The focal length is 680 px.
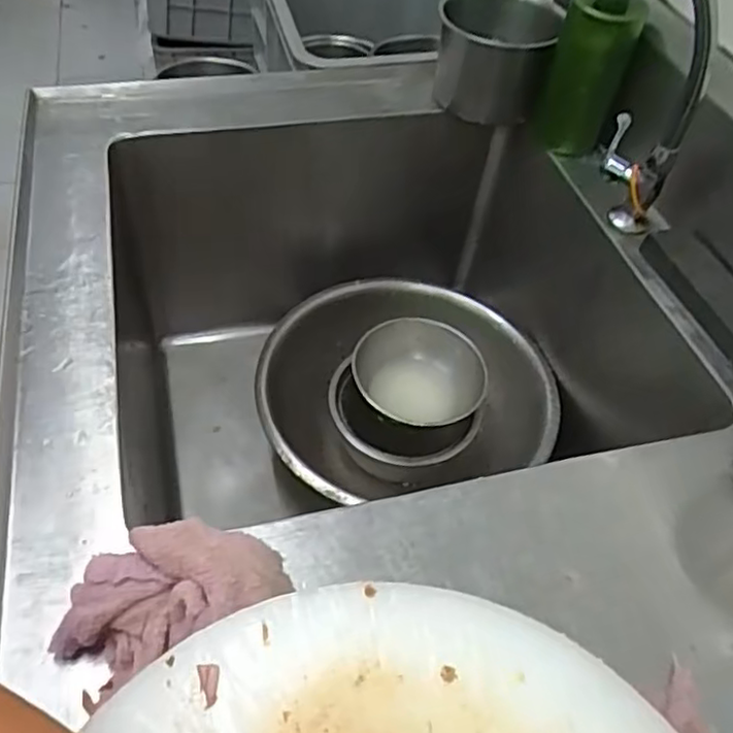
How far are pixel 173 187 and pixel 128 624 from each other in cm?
58.4

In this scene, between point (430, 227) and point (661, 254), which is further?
point (430, 227)

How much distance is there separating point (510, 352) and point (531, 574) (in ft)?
1.522

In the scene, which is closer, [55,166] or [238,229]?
[55,166]

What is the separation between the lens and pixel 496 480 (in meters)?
0.525

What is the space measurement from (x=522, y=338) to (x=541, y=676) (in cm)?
62.0

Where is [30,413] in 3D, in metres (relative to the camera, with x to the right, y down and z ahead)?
(-0.266, 0.037, 0.533)

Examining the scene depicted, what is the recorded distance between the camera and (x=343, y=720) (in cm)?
33.4

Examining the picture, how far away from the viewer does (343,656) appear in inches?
13.81

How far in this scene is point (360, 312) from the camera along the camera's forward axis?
97.6cm

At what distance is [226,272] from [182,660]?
0.691m

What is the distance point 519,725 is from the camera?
1.127 feet

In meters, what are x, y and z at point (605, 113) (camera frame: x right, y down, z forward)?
(0.283, -0.299, 0.805)

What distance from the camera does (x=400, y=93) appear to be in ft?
3.045

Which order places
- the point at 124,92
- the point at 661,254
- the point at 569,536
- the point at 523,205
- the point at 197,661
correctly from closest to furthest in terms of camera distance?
1. the point at 197,661
2. the point at 569,536
3. the point at 661,254
4. the point at 124,92
5. the point at 523,205

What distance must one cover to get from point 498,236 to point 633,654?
2.186 ft

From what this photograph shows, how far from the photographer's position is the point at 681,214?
2.418 ft

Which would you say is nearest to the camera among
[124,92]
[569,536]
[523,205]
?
[569,536]

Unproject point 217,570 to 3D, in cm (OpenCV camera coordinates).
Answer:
(-8.7, 11.9, 39.8)

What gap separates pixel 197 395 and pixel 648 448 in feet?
2.140

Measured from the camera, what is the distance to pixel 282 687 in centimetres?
33.9

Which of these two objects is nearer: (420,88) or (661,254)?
(661,254)

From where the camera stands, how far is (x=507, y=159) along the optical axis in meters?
0.896
